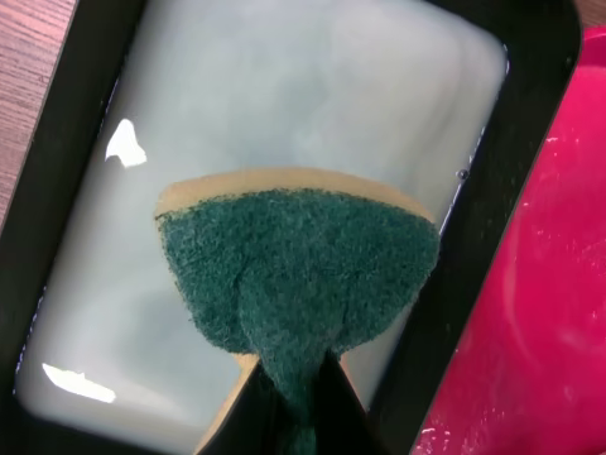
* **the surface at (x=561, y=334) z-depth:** 22.2cm
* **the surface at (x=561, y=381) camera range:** 22.5cm
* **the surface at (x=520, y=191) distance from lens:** 17.0cm
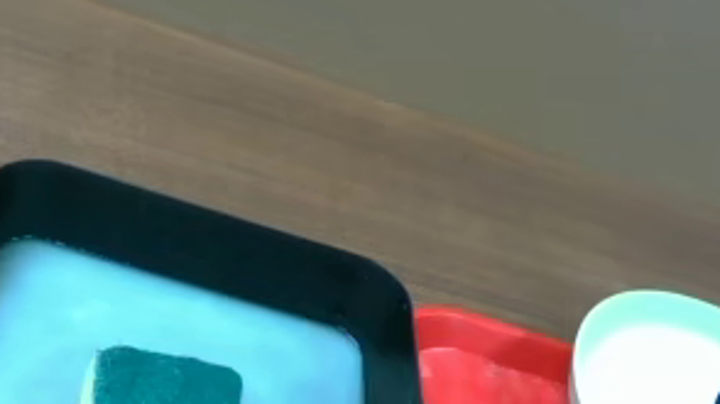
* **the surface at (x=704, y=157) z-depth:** 66.5cm
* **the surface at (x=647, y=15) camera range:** 59.9cm
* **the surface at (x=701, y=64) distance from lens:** 62.1cm
